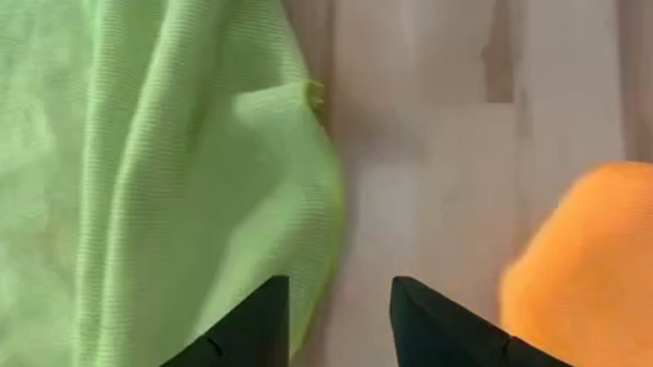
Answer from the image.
**Compute the depth of the spot at [367, 94] in camera coordinates. Report lengths in centimeters. No need to be exact.**
23 cm.

**In this photo, does the spot at [348, 76] lie less than 58 cm from the point the shot was taken from?**
Yes.

**Estimate the camera's range to the spot at [27, 275]. Report lengths in centimeters. No need to be exact.**
22 cm.

**Tell me the distance between the camera and the spot at [349, 334]. Report lengths in centimeters. No need to be exact.**
20 cm.

**Based on this photo, what's the distance between the spot at [367, 94] and the spot at [514, 260] (centimeters)? No need to be exact.**
10 cm.

**Q: distance between the spot at [571, 160] and the spot at [349, 334] (centimeters)? No need to be exact.**
12 cm.

